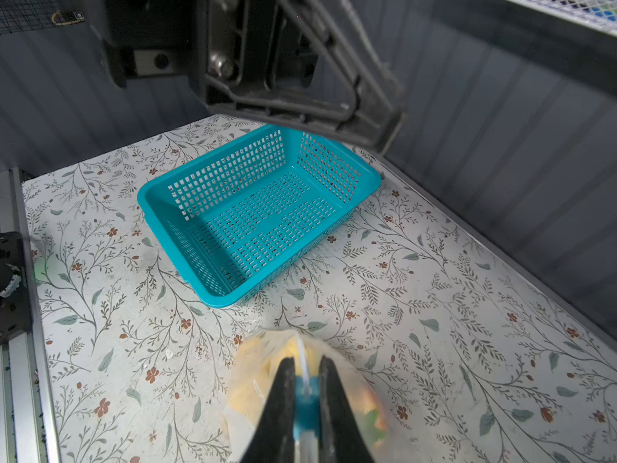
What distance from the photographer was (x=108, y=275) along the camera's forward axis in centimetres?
45.5

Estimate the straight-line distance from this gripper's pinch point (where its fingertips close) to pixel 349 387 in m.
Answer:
0.254

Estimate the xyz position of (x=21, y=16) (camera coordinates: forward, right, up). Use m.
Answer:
(0.449, -0.509, 0.357)

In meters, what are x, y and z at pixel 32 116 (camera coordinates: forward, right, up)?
(0.549, -0.591, 0.231)

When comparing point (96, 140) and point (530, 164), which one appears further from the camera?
point (96, 140)

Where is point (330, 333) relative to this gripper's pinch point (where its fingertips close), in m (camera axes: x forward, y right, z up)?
(0.320, 0.035, -0.102)

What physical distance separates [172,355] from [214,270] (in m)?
0.135

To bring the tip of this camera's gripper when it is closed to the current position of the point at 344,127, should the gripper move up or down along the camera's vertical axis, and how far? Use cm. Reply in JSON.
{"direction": "up", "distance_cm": 8.2}

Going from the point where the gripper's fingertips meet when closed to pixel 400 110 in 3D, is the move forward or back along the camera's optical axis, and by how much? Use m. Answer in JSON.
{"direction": "back", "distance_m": 0.019}

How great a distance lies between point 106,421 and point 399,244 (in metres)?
0.518

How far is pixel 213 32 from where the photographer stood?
0.092m

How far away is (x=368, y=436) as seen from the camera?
0.910 ft

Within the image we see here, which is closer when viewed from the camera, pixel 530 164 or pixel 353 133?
pixel 353 133

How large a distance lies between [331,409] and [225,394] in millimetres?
357

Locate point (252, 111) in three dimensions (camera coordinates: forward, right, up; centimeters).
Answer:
(10.6, -2.3, 4.6)

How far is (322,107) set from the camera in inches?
3.62

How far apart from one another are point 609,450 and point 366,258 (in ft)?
1.273

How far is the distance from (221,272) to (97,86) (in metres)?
0.512

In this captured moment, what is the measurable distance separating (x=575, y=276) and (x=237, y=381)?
0.578m

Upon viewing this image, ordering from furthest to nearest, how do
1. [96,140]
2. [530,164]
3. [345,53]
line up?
[96,140], [530,164], [345,53]

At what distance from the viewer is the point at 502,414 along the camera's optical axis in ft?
1.196

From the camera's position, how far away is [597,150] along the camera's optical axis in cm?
35.9

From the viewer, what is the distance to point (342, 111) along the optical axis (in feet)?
0.284

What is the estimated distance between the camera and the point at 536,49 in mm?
362

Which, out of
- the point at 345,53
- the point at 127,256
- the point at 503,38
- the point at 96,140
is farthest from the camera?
the point at 96,140

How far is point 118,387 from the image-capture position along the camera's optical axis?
1.198ft

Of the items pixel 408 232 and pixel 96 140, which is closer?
pixel 408 232
